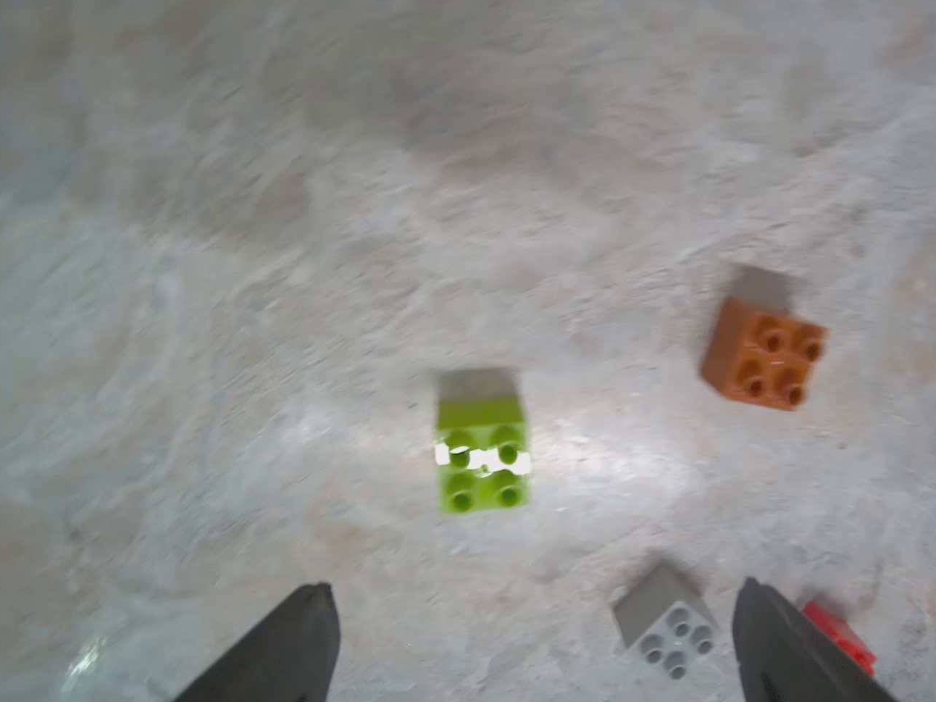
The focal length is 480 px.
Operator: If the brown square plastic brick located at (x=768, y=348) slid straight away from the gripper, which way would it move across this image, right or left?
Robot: Right.
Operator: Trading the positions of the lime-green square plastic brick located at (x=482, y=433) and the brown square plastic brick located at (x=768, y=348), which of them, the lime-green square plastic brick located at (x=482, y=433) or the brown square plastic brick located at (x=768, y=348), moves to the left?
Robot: The brown square plastic brick.
